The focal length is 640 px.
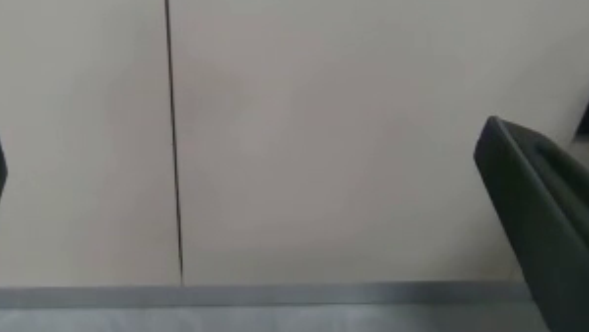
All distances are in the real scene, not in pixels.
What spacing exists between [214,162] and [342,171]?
0.133 metres

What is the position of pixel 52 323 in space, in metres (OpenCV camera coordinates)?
(-0.323, 0.208, 0.802)

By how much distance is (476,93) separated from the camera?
631 mm

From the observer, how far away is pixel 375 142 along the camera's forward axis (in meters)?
0.652

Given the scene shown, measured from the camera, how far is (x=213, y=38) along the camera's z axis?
1.789ft

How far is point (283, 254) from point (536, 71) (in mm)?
325

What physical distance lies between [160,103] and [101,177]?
11.1 cm

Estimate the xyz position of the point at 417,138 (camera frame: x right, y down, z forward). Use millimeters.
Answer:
(116, -28, 656)

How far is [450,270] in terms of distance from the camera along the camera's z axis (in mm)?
801

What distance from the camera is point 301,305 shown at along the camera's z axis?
87.6 cm

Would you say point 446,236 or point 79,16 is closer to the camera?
point 79,16

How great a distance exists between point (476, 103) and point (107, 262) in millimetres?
429

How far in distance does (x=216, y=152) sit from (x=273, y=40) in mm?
133

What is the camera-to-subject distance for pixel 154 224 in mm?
681

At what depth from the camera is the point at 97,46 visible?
0.530m

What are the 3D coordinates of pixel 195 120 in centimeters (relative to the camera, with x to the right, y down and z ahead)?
(-9.7, -4.4, 59.8)

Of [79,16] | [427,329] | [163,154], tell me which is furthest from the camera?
[427,329]

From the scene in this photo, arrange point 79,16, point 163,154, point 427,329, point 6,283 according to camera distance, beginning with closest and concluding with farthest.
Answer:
1. point 79,16
2. point 163,154
3. point 6,283
4. point 427,329

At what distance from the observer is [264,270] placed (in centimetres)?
75.9

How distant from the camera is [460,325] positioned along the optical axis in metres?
0.885

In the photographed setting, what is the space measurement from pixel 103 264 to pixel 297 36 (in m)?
0.353

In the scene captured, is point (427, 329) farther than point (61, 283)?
Yes

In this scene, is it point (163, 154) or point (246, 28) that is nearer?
point (246, 28)
